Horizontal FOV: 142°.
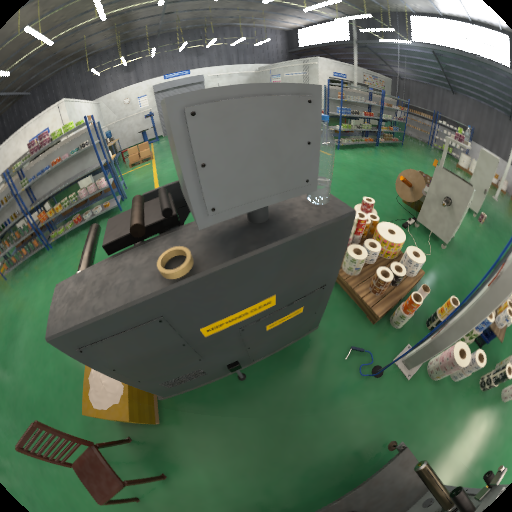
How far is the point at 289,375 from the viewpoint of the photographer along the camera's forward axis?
4.059 ft

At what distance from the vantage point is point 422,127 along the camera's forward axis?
251.64 inches

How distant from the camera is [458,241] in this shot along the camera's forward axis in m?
1.956

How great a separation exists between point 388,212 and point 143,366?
10.296ft

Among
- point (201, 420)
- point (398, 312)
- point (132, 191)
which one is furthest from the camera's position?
point (132, 191)

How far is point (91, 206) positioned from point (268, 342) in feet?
16.000

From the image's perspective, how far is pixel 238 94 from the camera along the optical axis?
0.315m

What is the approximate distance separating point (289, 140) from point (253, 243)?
292mm

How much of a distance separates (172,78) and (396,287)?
37.256 feet

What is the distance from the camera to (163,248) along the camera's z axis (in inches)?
23.38

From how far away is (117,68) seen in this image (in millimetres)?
4966

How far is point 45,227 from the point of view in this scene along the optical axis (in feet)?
9.449

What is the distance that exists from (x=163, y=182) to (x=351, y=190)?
3530 mm

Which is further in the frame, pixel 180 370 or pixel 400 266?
pixel 400 266

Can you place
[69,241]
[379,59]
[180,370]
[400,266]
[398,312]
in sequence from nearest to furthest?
[180,370], [398,312], [400,266], [69,241], [379,59]

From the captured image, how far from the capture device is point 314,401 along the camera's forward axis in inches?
42.69

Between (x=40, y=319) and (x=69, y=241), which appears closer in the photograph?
(x=40, y=319)

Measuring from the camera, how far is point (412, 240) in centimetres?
204.5

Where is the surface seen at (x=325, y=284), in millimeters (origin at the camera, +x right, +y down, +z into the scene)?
(319, 131, 905)

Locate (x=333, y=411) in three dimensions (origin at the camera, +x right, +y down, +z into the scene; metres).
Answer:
(0.507, 1.017, 1.013)

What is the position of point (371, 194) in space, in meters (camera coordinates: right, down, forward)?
(1.837, -0.978, 2.826)

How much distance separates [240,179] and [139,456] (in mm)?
1791

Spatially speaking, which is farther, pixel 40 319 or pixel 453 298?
pixel 40 319
